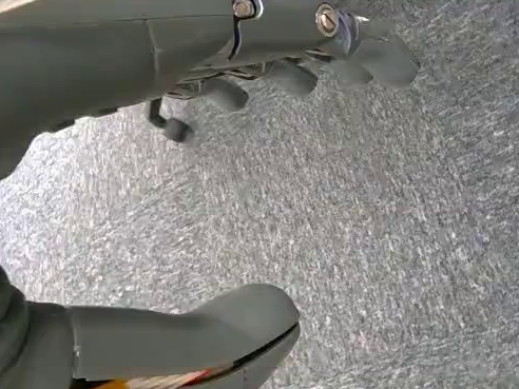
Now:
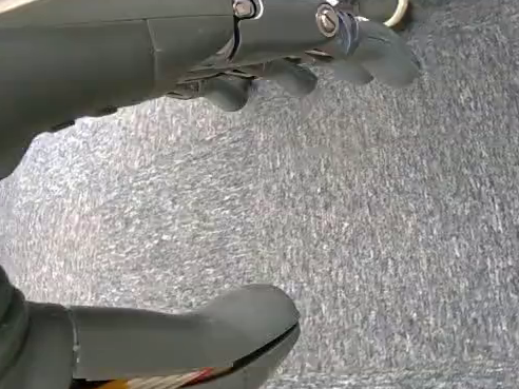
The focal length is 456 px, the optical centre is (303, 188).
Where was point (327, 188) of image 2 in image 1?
[270, 212]
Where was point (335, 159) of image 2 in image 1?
[274, 184]
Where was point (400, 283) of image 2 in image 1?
[347, 285]
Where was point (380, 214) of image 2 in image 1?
[320, 226]
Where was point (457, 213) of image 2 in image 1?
[386, 212]
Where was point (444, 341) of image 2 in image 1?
[393, 330]
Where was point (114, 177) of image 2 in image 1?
[71, 240]
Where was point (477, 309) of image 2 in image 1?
[416, 295]
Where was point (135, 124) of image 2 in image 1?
[85, 186]
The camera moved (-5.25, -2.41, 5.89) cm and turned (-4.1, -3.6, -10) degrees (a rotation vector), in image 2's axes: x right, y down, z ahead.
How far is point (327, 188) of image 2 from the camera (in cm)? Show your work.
In image 1: (270, 212)
Lens distortion: small
With the camera's turn undone = (270, 212) rotated by (4.1, 3.6, 10) degrees = (298, 176)
Parallax in x = 298 - 327 = -29 px
Pixels from centre = 298 - 303 = -5 px
Depth = (focal length * move right - pixels from centre * move ahead) / parallax = (456 * (-5.25) - (-5) * 5.89) / (-29) = (-2394 - (-29.45)) / (-29) = -2364.55 / (-29) = 81.5 cm
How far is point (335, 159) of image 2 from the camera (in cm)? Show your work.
In image 1: (274, 184)
Lens distortion: small
With the camera's turn undone = (274, 184) rotated by (4.1, 3.6, 10) degrees = (306, 149)
Parallax in x = 306 - 335 = -29 px
Pixels from centre = 306 - 303 = 3 px
Depth = (focal length * move right - pixels from centre * move ahead) / parallax = (456 * (-5.25) - 3 * 5.89) / (-29) = (-2394 - 17.67) / (-29) = -2411.67 / (-29) = 83.2 cm
